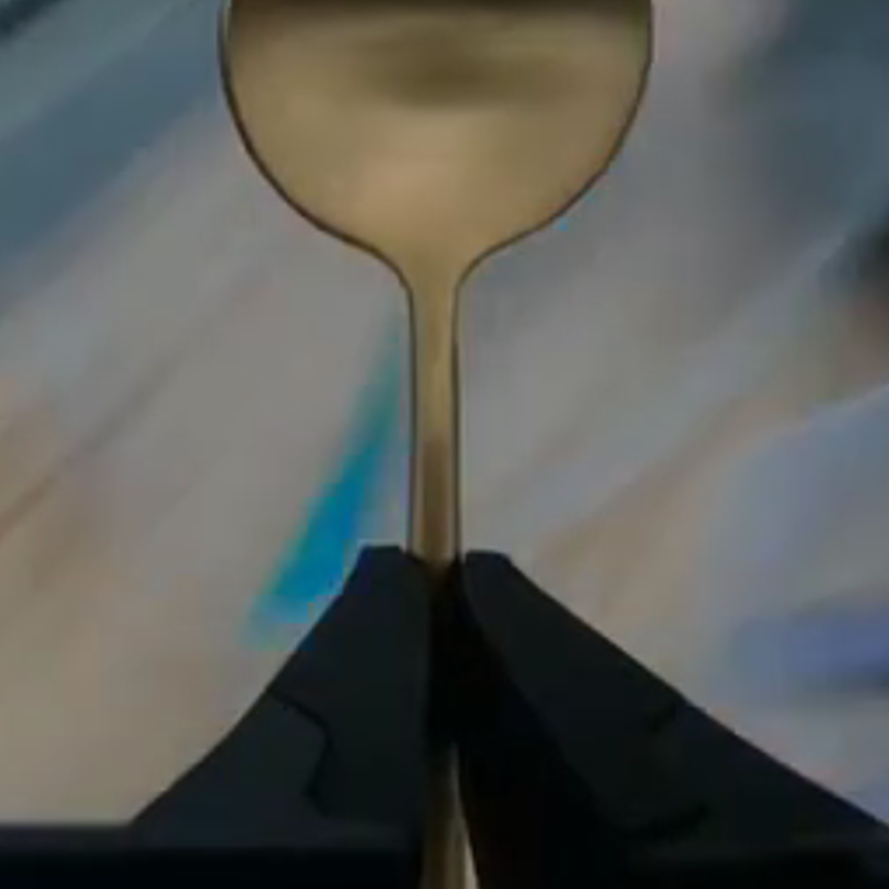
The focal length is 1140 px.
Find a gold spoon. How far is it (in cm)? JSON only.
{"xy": [439, 5], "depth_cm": 11.3}
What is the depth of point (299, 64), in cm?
11.3
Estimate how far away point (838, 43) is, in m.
0.34
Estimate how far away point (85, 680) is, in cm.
25.0
